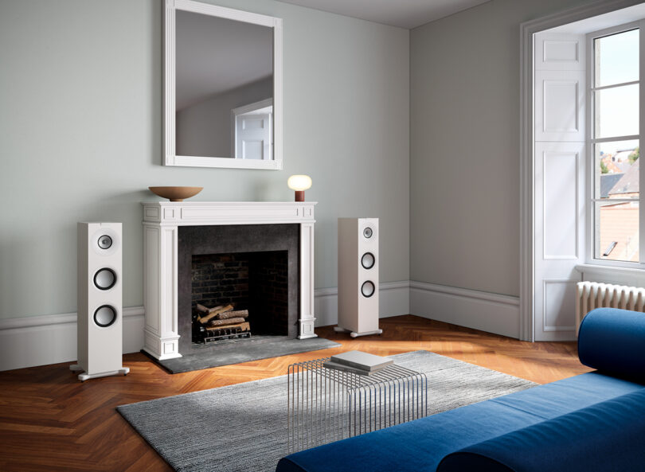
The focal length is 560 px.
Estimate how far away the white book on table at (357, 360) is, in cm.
253.3
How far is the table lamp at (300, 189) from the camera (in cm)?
515.2
